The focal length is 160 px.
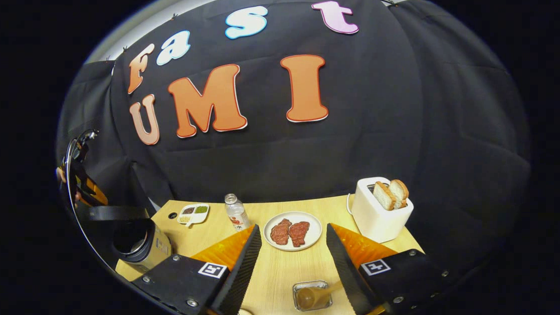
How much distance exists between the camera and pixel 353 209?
0.517 meters

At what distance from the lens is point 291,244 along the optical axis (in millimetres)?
452

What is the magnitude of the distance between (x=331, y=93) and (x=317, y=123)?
149 mm

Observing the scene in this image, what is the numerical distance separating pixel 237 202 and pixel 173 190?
2.117ft

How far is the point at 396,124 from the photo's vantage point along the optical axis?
570 mm

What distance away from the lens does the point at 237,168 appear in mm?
713

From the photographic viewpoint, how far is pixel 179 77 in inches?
21.65

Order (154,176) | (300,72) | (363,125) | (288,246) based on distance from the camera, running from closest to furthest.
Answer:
(288,246), (300,72), (363,125), (154,176)

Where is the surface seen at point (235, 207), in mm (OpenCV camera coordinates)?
(-142, 179, 479)

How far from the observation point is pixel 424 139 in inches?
20.72

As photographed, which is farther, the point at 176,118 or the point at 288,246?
the point at 176,118

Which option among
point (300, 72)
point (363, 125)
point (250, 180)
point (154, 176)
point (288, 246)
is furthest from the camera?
point (154, 176)

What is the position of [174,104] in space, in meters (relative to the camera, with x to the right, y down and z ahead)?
(-0.503, -0.280, 0.602)

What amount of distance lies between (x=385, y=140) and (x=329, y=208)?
1.390ft

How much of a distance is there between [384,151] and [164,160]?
1.150 meters

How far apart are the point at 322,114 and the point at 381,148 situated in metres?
0.331

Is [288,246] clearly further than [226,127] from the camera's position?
No

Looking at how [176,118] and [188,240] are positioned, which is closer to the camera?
[188,240]

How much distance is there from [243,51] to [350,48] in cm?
44.0

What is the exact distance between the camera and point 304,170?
27.38 inches

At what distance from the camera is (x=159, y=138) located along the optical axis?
687 millimetres

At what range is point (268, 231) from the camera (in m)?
0.522

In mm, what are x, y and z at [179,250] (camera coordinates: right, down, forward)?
(-395, 404, 422)
